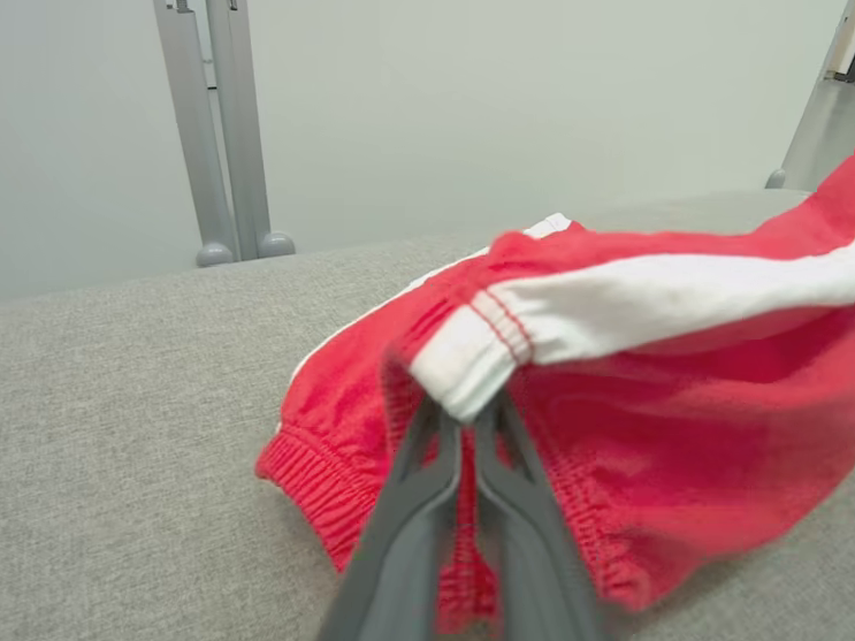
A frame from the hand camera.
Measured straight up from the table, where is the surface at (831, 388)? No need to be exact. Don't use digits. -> Eight centimetres
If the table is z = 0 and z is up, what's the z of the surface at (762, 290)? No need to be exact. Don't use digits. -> Eleven centimetres
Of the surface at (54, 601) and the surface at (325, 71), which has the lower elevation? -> The surface at (54, 601)
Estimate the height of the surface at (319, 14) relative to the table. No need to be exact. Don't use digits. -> Nine centimetres
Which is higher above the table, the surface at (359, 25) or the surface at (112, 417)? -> The surface at (359, 25)
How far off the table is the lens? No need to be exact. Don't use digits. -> Sixteen centimetres
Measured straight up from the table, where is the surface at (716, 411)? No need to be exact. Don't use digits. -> Eight centimetres
